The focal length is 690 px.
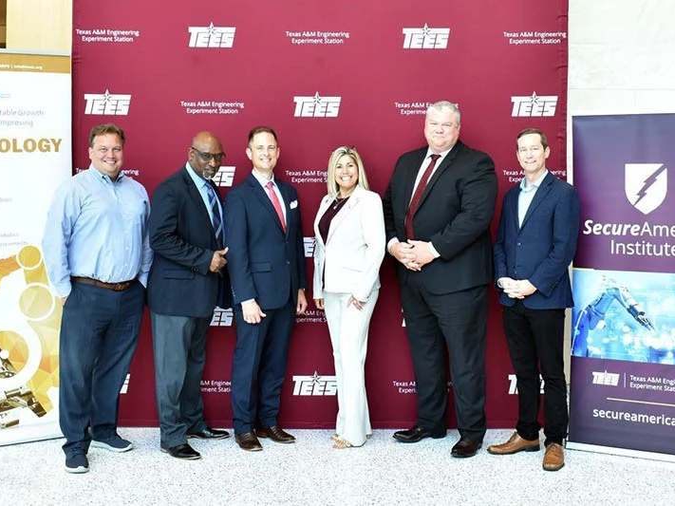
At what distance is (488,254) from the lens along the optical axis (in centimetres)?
374

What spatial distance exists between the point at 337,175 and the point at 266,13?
3.77 ft

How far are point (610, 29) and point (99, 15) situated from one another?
327 centimetres

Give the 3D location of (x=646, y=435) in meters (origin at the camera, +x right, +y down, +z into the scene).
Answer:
(1.62, 0.95, 3.65)

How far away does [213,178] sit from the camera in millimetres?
3860

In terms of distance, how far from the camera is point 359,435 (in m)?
3.81

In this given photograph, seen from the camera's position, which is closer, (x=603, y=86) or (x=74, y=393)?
(x=74, y=393)

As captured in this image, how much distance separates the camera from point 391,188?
3879 mm

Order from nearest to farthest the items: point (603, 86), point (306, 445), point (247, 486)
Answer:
point (247, 486) < point (306, 445) < point (603, 86)

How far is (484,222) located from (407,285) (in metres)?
0.55

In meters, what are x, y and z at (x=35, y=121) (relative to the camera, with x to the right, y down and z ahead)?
(-1.66, -0.73, 3.76)

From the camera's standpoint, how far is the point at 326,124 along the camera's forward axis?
162 inches

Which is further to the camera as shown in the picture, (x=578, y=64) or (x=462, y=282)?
(x=578, y=64)

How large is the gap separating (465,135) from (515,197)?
0.66 meters

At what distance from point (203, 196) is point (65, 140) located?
2.97ft

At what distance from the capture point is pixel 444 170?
3.69 m

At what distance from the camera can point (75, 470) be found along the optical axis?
335 centimetres

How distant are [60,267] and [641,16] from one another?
395 cm

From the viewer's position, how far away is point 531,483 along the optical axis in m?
3.30

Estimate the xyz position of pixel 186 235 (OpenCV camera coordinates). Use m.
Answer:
(-0.78, -0.09, 3.56)

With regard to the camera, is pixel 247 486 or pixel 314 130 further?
pixel 314 130

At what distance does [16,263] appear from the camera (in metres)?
3.75

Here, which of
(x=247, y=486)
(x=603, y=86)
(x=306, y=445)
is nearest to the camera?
(x=247, y=486)
